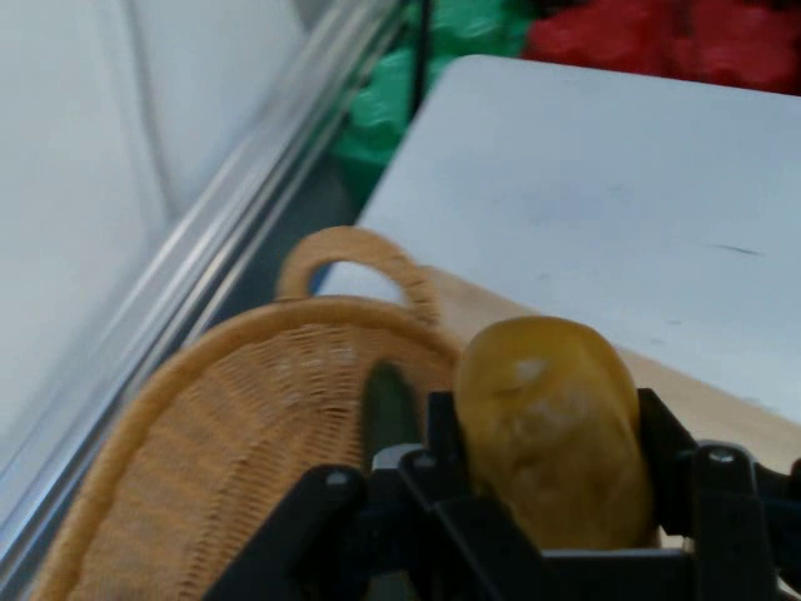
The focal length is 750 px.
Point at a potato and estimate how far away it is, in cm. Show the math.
Pixel: (553, 430)
Endpoints: (467, 448), (637, 424)
Apparent span = sqrt((637 - 467)^2 + (448 - 424)^2) = 172 px
Physical span: about 3.7 cm
Distance from the camera = focal length * physical span / apparent span = 750 * 3.7 / 172 = 16.1 cm
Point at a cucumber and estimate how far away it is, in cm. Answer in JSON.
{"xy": [391, 407], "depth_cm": 47.4}
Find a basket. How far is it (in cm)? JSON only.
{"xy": [227, 427], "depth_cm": 51.3}
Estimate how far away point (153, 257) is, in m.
0.695
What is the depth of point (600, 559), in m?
0.112
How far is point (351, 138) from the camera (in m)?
0.828
